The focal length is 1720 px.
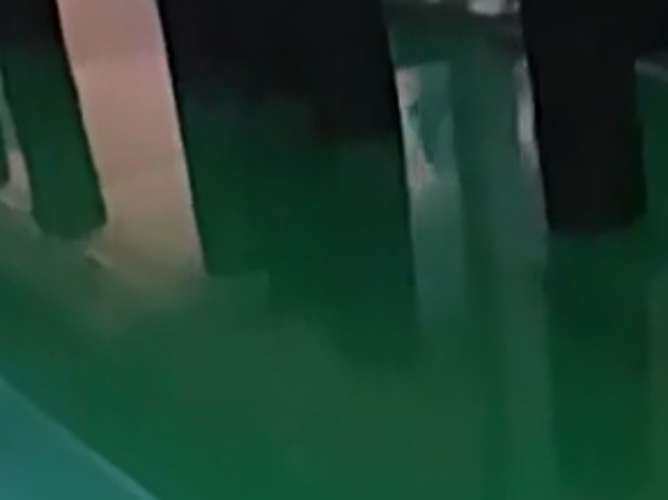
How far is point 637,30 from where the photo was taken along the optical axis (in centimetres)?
129.6

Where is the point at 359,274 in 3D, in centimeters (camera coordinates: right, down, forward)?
(1.9, 1.8, 128.6)

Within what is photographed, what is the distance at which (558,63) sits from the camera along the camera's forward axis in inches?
53.21

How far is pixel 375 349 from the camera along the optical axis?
136.6cm

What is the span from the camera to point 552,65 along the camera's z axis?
136.0cm

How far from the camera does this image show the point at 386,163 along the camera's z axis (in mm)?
1175

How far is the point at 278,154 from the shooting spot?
122.6 centimetres

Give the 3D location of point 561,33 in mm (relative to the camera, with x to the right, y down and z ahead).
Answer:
(175, -168, 1324)

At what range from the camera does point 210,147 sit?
4.285ft

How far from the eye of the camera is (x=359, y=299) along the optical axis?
1.313 m

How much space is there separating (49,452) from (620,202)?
1.074ft

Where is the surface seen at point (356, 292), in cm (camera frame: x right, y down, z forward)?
(1.8, 3.2, 130.6)

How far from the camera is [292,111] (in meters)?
1.210

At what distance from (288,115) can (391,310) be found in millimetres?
186
